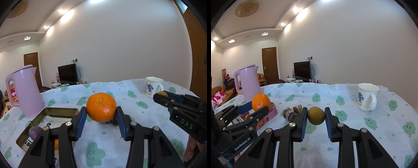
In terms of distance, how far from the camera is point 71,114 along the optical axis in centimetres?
25.2

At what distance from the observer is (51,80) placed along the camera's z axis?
8.738ft

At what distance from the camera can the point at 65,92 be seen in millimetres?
404

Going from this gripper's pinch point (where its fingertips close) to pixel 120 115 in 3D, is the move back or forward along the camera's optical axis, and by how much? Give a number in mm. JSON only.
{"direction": "back", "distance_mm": 37}

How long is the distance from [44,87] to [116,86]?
416.2 centimetres

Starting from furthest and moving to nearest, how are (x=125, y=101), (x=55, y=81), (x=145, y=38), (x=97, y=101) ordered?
(x=55, y=81) > (x=145, y=38) > (x=125, y=101) > (x=97, y=101)

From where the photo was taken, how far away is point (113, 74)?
1439 mm

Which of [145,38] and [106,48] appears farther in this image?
[106,48]

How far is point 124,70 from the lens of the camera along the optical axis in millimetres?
1317

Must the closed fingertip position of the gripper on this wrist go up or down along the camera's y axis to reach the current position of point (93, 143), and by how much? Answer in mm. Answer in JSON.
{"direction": "down", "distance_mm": 102}

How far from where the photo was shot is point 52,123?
0.735ft

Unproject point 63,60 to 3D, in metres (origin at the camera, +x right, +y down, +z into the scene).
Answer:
(-1.096, -0.806, 2.002)

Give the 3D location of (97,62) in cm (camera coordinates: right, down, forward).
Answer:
(-7.7, -51.0, 152.3)

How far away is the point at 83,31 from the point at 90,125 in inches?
74.64

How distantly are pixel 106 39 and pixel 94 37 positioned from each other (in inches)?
11.09

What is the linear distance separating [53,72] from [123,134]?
3.051 meters

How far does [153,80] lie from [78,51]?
1749 mm

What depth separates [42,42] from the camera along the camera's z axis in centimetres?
246.7

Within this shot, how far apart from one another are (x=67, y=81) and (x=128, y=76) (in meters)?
1.540

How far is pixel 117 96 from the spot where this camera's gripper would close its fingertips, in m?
0.295

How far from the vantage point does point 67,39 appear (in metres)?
1.717

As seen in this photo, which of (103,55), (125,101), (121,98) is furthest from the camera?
(103,55)

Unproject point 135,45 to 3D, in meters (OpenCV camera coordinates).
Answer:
(0.571, -0.719, 1.075)

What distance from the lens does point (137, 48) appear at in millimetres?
1081

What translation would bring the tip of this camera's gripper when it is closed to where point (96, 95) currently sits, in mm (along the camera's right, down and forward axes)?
(-8, -25, -14)

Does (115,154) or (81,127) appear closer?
(81,127)

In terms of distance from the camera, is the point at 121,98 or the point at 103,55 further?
the point at 103,55
